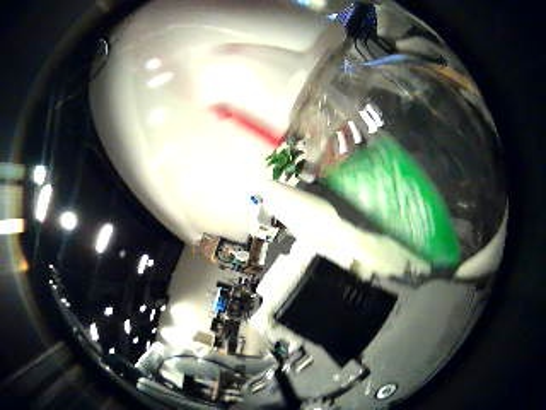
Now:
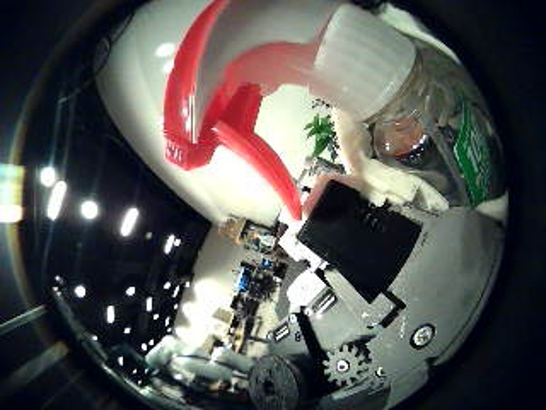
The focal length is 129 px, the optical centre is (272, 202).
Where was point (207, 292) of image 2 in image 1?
[184, 316]
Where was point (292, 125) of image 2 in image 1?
[259, 154]
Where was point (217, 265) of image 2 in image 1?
[192, 288]
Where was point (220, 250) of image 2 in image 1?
[194, 272]
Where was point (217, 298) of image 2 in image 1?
[195, 321]
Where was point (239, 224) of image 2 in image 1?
[213, 243]
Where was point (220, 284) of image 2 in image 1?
[197, 307]
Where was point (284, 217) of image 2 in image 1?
[253, 231]
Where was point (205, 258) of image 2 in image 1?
[179, 281]
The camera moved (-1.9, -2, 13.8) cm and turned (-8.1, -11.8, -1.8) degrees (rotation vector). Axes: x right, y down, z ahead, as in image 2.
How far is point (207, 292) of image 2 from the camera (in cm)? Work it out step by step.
Match in image 1: (184, 316)
Lens distortion: too large to triangulate
Estimated depth ≈ 430.5 cm
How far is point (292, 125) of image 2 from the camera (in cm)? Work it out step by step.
Match in image 1: (259, 154)
Lens distortion: too large to triangulate
Estimated depth ≈ 59.4 cm
